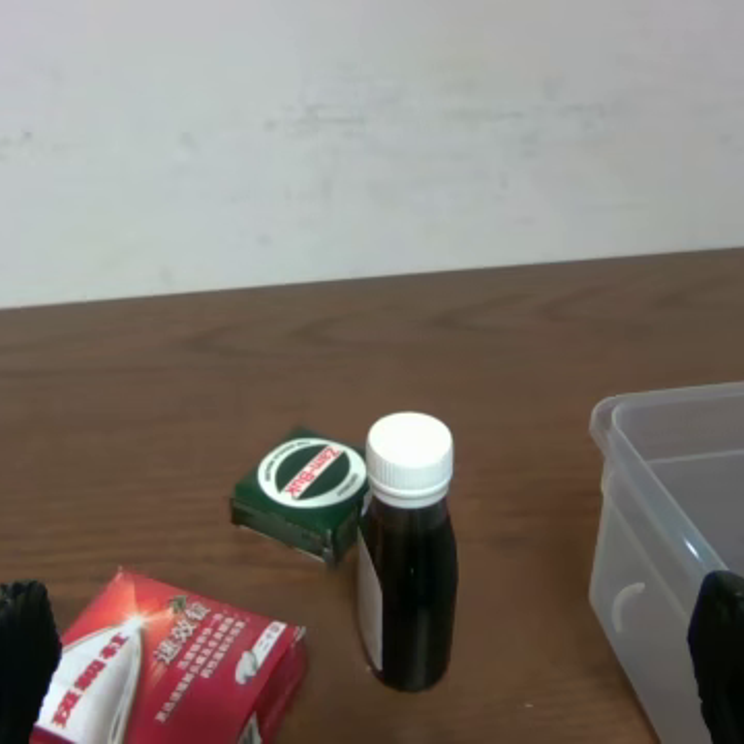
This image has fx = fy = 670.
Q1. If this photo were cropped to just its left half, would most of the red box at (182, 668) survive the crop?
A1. Yes.

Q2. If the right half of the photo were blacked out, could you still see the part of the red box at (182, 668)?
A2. Yes.

